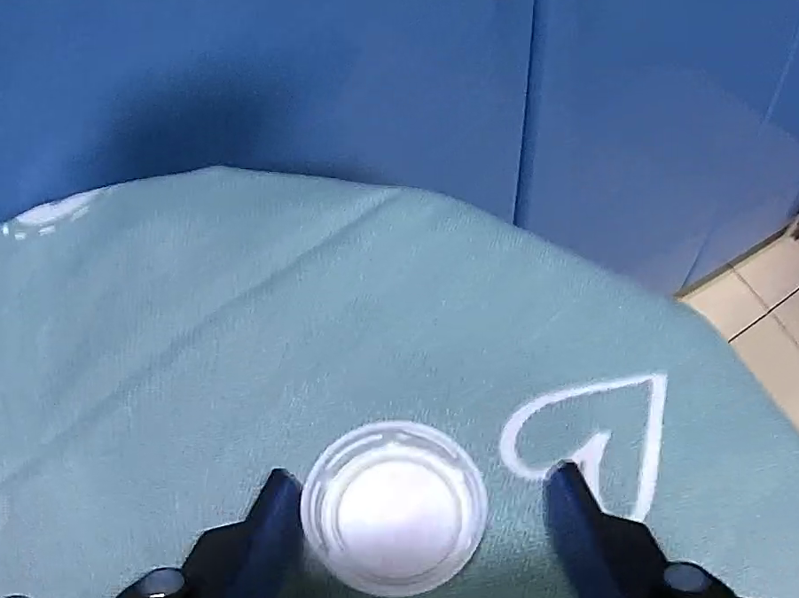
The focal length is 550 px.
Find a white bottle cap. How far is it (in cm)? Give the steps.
Location: (395, 500)
Endpoints: (331, 444), (457, 570)
Size in the image = √((457 − 331)² + (570 − 444)²) = 178 px
Actual size ≈ 4.0 cm
Depth = focal length × actual size / size in the image = 550 × 4.0 / 178 = 12.4 cm
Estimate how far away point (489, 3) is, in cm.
26.0
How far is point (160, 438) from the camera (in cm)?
13.6
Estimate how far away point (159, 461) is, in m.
0.132
